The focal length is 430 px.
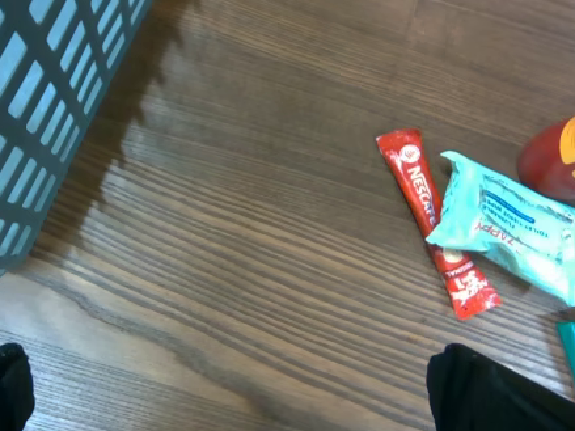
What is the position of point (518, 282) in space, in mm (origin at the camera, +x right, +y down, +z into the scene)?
(179, 53, 355)

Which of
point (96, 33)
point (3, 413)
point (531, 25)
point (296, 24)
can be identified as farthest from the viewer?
point (531, 25)

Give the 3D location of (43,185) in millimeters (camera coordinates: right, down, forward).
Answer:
(-162, -20, 266)

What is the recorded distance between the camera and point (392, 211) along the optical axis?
0.347m

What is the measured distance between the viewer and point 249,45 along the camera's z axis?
1.144 ft

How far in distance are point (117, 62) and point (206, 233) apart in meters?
0.145

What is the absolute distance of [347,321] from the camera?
327 millimetres

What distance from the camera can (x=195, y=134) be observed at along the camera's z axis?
32.9 cm

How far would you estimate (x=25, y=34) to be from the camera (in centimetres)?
17.0

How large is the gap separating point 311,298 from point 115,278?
0.481 feet

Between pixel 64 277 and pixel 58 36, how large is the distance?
17.4 cm

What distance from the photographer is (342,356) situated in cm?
32.2

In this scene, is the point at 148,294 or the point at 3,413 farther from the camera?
the point at 148,294

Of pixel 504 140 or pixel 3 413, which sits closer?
pixel 3 413

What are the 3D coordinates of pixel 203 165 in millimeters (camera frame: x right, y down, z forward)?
(-66, -39, 327)

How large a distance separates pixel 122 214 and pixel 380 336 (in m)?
0.215

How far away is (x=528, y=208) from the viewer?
0.334 meters

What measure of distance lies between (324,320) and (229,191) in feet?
0.395

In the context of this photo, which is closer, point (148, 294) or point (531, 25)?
point (148, 294)

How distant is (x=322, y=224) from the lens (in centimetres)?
33.6

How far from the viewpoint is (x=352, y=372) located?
0.322m

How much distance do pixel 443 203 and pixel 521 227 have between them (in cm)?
5.5

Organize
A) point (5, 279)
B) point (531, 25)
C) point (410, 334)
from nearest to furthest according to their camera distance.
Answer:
point (5, 279) → point (410, 334) → point (531, 25)
